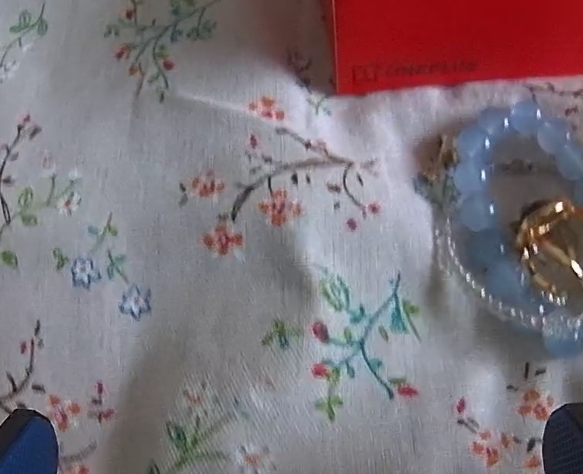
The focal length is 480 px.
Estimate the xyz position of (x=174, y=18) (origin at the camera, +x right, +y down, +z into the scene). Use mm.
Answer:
(-45, -83, 203)

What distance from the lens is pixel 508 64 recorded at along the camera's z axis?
17.5cm

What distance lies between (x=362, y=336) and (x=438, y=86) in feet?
0.296

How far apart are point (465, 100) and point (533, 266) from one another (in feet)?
0.200

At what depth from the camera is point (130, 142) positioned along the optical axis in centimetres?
18.4

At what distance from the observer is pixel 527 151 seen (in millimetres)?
173

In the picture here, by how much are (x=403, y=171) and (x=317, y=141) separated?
28mm

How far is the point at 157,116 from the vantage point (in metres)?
0.186

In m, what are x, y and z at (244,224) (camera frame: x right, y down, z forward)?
(-0.014, -0.004, 0.167)

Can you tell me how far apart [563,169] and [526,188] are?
1.5cm

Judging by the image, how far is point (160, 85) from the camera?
0.625 feet

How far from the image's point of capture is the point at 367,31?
0.526 ft

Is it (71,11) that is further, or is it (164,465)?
(71,11)

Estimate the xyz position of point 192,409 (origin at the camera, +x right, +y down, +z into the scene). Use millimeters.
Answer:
(-27, 46, 145)

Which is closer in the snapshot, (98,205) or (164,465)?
(164,465)

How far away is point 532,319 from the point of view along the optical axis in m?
0.152

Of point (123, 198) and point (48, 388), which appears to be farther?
point (123, 198)

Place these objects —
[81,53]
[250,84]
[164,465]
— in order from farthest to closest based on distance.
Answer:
[81,53]
[250,84]
[164,465]

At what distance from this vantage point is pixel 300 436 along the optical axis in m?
0.139

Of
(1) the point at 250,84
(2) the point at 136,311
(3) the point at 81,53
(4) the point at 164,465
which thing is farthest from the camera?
(3) the point at 81,53

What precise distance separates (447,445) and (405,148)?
0.092 meters

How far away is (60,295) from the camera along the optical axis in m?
0.165

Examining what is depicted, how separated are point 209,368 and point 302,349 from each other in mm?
26
